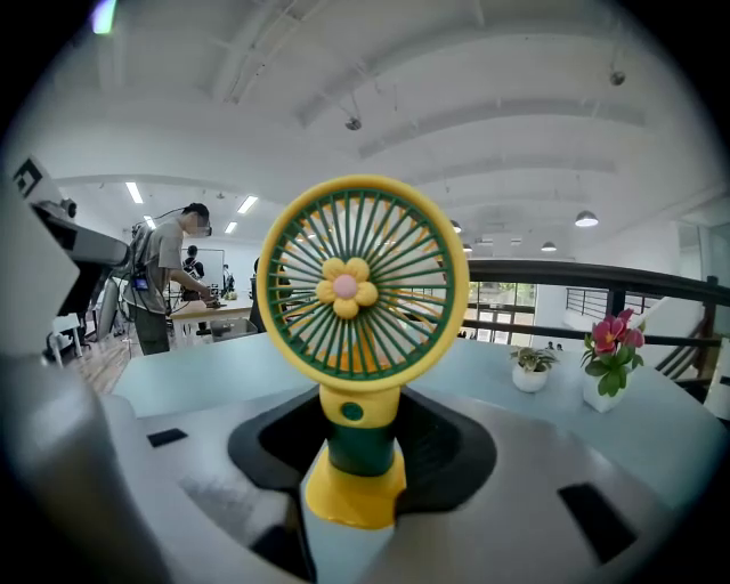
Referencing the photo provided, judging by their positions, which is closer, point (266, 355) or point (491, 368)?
point (491, 368)

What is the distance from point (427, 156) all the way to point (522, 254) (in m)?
3.994

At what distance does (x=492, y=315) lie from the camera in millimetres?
5279

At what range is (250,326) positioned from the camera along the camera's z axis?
97.3cm

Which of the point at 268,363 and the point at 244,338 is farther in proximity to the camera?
the point at 244,338

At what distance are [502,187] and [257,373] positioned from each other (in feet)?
16.598

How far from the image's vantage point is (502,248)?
4308mm

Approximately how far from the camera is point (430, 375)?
32.4cm

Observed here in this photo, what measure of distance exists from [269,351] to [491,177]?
4.660 metres

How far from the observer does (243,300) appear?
1.660 m

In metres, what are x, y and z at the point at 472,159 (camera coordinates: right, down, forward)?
(2.117, -2.747, 2.502)

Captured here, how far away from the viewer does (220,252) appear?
2952 millimetres

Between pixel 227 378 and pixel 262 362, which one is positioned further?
pixel 262 362

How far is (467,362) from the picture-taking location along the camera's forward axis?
1.198 feet

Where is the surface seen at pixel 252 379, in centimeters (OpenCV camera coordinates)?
(-22.3, 16.0, 28.9)

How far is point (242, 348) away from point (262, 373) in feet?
0.571

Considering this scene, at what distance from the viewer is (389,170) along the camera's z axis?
127.79 inches
